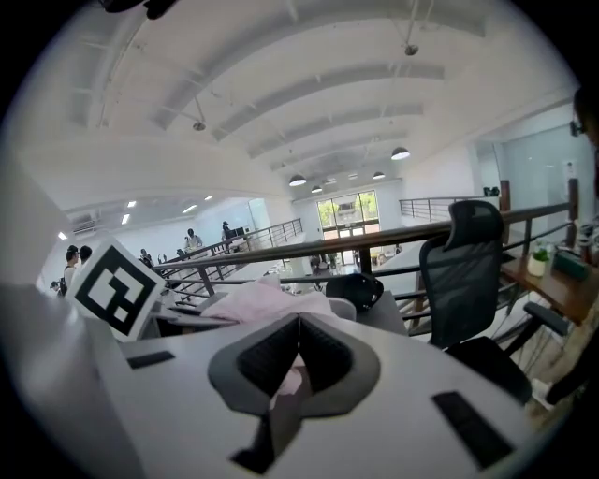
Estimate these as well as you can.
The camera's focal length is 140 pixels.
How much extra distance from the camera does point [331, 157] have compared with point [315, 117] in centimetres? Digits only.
222
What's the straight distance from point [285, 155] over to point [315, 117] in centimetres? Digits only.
199
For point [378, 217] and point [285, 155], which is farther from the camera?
point [378, 217]
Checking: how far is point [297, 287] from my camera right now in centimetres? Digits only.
624
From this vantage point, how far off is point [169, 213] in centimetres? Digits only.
481
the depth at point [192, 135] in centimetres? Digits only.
222
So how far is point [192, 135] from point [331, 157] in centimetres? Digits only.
500
